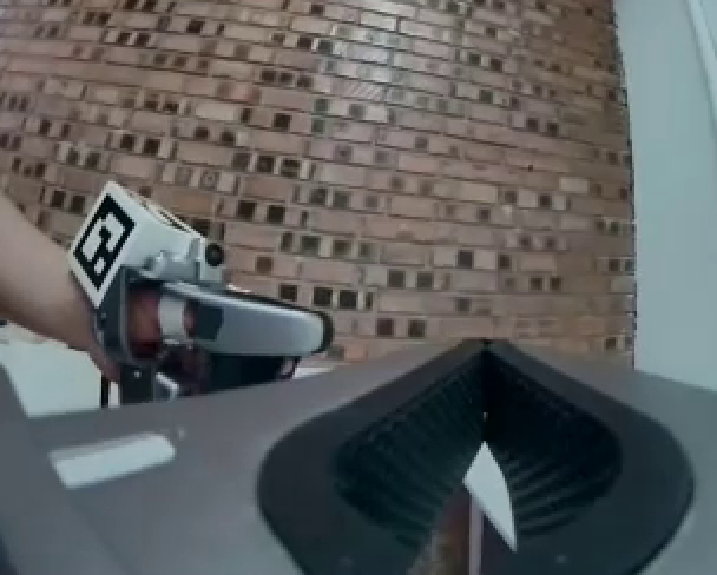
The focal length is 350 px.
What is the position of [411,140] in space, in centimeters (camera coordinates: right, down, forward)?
(12.4, -38.0, 87.9)

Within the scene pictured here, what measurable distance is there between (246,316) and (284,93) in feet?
2.813

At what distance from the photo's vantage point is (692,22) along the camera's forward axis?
48.5cm

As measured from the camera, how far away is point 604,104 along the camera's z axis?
0.851 meters

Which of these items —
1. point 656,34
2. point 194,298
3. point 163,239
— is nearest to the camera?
point 194,298

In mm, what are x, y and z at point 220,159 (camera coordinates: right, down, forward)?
(-363, -300, 897)

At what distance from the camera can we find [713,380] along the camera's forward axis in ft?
2.006

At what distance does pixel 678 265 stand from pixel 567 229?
0.334 metres

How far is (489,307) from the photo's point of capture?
907 millimetres

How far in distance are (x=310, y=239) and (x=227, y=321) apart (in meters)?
0.706

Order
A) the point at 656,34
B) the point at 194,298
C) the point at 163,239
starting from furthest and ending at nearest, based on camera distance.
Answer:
the point at 656,34, the point at 163,239, the point at 194,298

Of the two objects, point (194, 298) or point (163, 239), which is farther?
point (163, 239)

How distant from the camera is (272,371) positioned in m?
0.217

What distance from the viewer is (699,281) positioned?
2.113 feet

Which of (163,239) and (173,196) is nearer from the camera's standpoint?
(163,239)

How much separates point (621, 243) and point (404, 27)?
951 millimetres

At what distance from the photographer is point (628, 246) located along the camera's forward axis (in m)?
0.885

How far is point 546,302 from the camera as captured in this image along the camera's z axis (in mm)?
902

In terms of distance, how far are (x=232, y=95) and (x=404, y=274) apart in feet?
2.131

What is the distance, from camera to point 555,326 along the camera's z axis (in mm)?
907

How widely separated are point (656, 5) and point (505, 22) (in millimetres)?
539

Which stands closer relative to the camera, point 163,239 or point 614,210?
point 163,239

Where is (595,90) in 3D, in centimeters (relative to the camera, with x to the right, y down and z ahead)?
(74.4, -61.4, 84.7)
